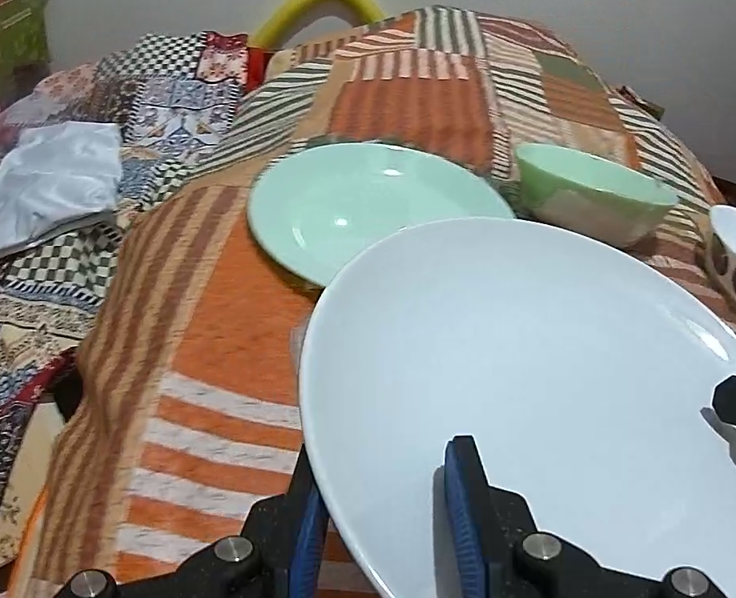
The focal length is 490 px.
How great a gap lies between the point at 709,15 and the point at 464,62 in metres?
1.676

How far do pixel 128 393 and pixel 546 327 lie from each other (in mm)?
183

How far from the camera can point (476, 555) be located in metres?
0.075

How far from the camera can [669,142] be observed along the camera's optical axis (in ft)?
1.992

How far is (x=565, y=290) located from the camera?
0.186m

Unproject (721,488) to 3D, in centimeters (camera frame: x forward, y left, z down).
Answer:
(13.3, -12.6, 6.6)

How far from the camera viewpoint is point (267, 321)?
0.256 metres

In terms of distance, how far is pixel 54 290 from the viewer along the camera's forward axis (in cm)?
49.4

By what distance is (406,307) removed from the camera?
15.7 centimetres

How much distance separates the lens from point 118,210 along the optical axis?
0.545m

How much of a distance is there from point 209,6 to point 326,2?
38.7 centimetres

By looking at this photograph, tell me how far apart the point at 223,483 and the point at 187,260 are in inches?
5.74

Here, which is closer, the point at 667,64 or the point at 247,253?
the point at 247,253

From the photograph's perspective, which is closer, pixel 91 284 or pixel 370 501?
pixel 370 501

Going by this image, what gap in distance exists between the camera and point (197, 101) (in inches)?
35.10

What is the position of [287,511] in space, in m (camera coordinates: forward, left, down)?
(0.090, 0.016, 0.042)

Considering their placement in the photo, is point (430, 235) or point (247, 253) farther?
point (247, 253)

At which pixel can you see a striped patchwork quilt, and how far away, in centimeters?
(408,78), 56.7 centimeters
